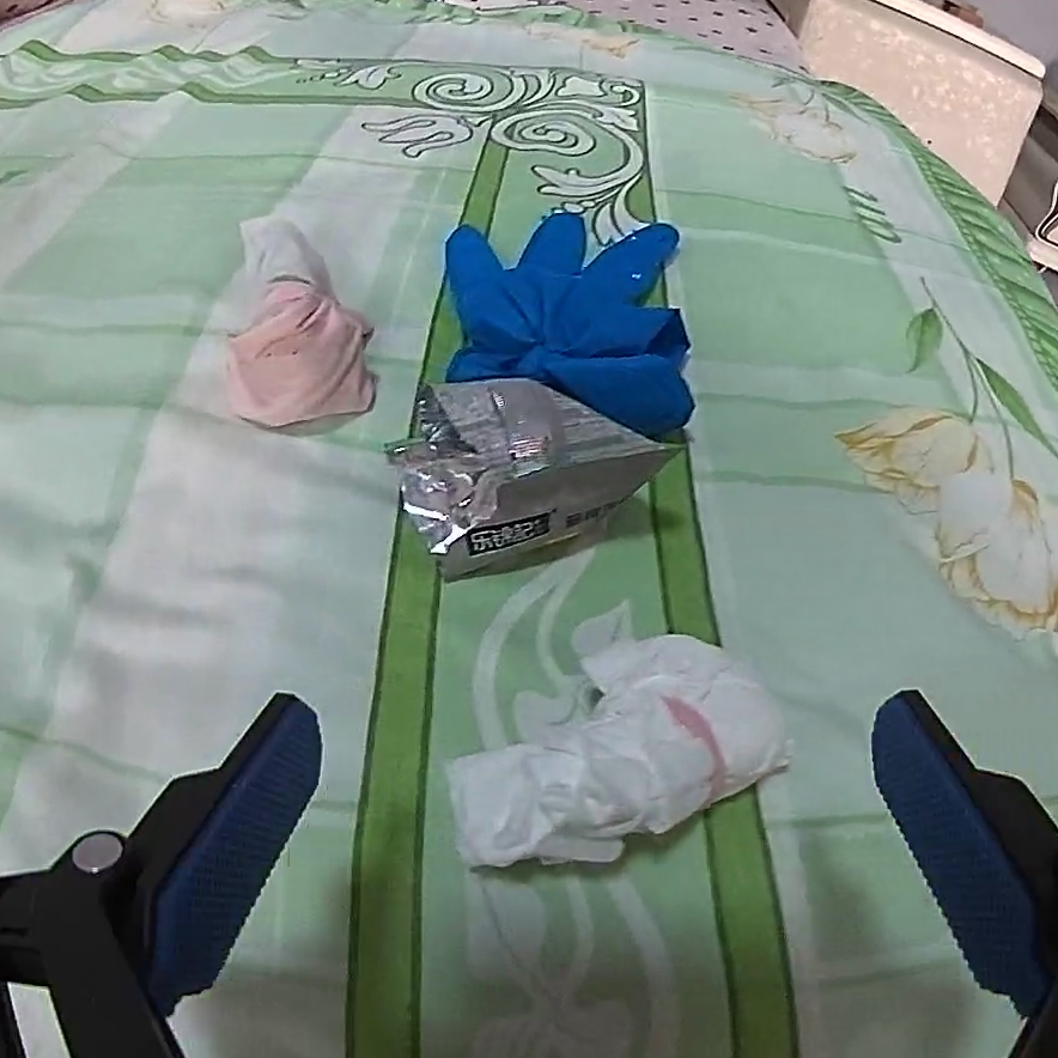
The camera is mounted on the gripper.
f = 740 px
With y measured downward from the top of the image, whose center has the lower y number, the crumpled white tissue or the blue glove?
The blue glove.

Which direction, left or right as seen by the camera, moves the blue glove horizontally farther from the pink-white wad?
Right.

With depth measured from the camera, does `depth(the crumpled white tissue) > depth(the blue glove)` hold?
No.

If the crumpled white tissue were put where the blue glove is and the blue glove where the crumpled white tissue is, would the blue glove be moving toward the camera?
Yes.

If only the right half of the picture were blacked out, would the pink-white wad be mostly blacked out too?
No.

